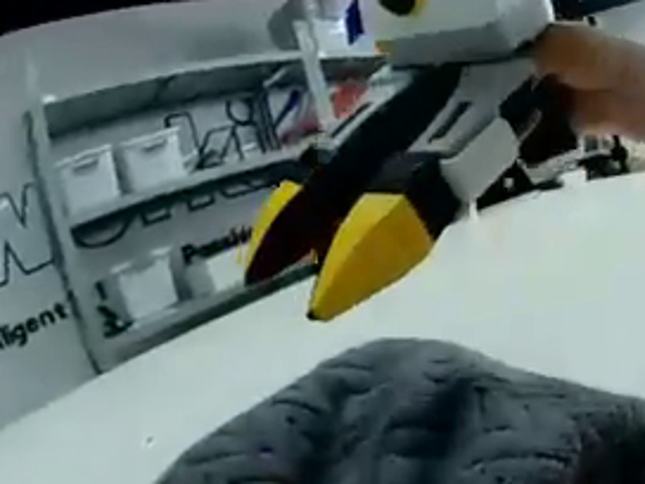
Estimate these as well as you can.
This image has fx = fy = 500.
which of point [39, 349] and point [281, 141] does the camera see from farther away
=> point [281, 141]
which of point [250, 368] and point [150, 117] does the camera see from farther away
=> point [150, 117]
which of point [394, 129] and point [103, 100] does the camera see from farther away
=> point [103, 100]
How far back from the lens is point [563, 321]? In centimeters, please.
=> 43
